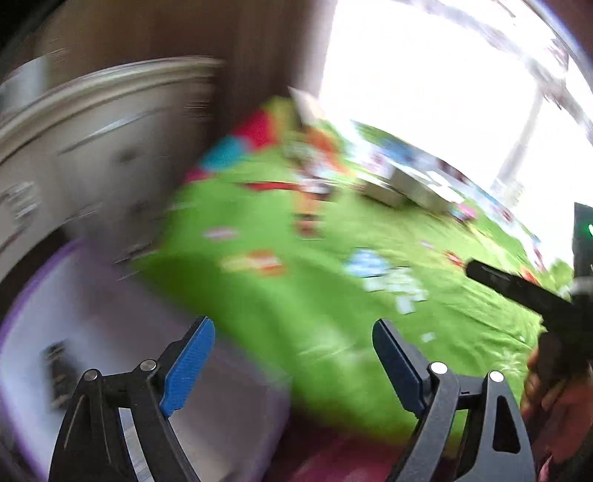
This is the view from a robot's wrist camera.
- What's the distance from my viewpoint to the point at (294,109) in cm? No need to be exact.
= 32
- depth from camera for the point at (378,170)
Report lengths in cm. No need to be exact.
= 46
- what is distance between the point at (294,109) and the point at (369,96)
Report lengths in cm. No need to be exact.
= 35
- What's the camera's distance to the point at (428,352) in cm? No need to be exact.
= 18
